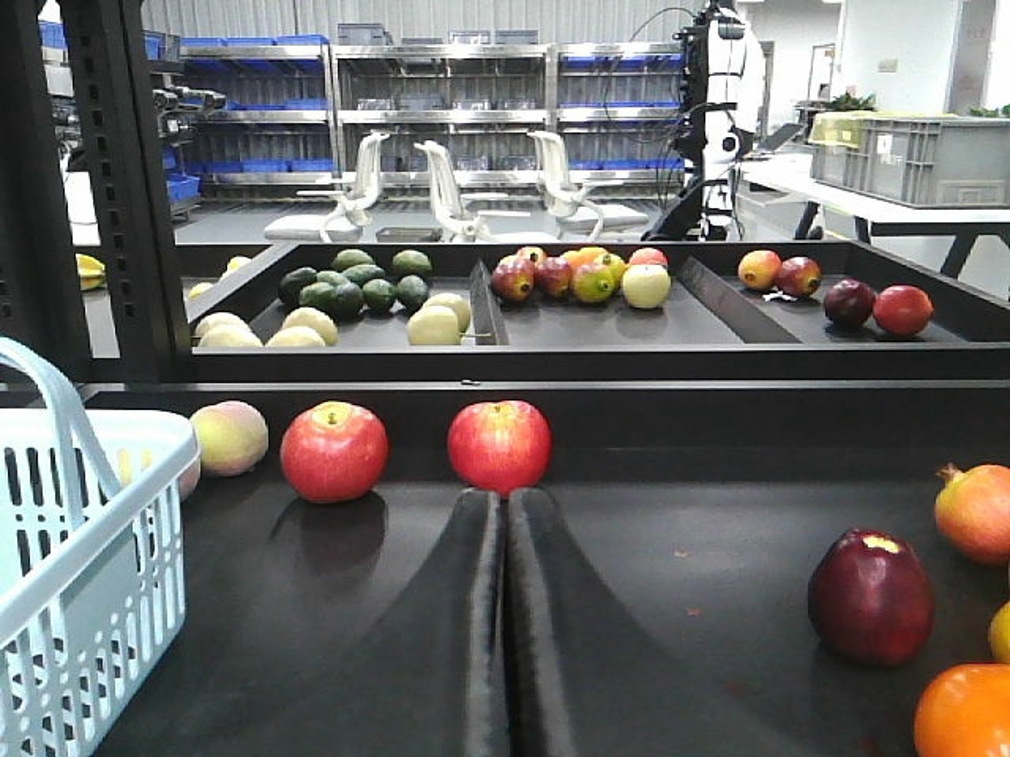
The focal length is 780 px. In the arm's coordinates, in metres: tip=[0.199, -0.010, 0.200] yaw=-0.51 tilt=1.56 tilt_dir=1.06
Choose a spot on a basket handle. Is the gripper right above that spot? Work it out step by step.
Basket handle: at (57, 393)
Going straight down, the gripper lands: below the image
Error right in the image ≈ -0.216 m
Error up in the image ≈ 0.256 m
Image right, in the arm's axes = (cos(yaw), sin(yaw)) = (cos(-0.51), sin(-0.51)) = (0.873, -0.488)
Image up, in the arm's axes = (-sin(yaw), cos(yaw)) = (0.488, 0.873)
Move = error right × image right + error up × image up = -0.216 × (0.873, -0.488) + 0.256 × (0.488, 0.873) = (-0.064, 0.329) m
Goal = tip + move = (0.199, -0.010) + (-0.064, 0.329) = (0.135, 0.319) m
Length of the move = √((-0.064)² + 0.329²) = 0.335 m
Lined up (within 0.02 m)? 0.335 ≥ 0.02, so no
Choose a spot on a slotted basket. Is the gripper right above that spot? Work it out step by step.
Slotted basket: at (92, 595)
Going straight down, the gripper lands: below the image
Error right in the image ≈ -0.218 m
Error up in the image ≈ 0.255 m
Image right, in the arm's axes = (cos(yaw), sin(yaw)) = (cos(-0.51), sin(-0.51)) = (0.873, -0.488)
Image up, in the arm's axes = (-sin(yaw), cos(yaw)) = (0.488, 0.873)
Move = error right × image right + error up × image up = -0.218 × (0.873, -0.488) + 0.255 × (0.488, 0.873) = (-0.066, 0.329) m
Goal = tip + move = (0.199, -0.010) + (-0.066, 0.329) = (0.133, 0.319) m
Length of the move = √((-0.066)² + 0.329²) = 0.336 m
Lined up (within 0.02 m)? 0.336 ≥ 0.02, so no
